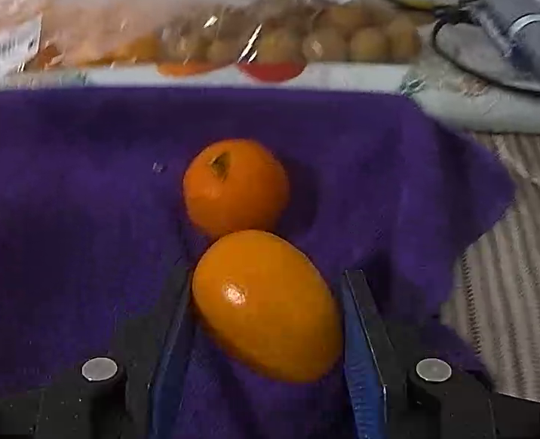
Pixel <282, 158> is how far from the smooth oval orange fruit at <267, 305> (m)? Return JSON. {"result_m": 0.111}
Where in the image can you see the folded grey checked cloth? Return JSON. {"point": null}
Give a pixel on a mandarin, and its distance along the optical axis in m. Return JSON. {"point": [235, 186], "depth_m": 0.168}
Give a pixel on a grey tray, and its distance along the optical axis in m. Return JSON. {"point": null, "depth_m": null}
